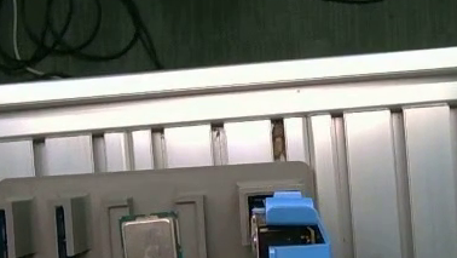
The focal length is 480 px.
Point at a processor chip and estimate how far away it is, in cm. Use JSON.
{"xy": [149, 236], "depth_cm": 29.8}
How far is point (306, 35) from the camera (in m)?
1.137
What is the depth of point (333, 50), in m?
1.136
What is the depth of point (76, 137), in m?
0.317
